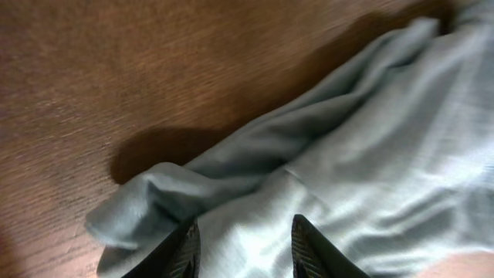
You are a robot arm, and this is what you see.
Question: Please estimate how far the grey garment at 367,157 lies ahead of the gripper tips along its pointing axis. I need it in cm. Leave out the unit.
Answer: 4.6

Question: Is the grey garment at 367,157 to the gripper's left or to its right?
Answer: right

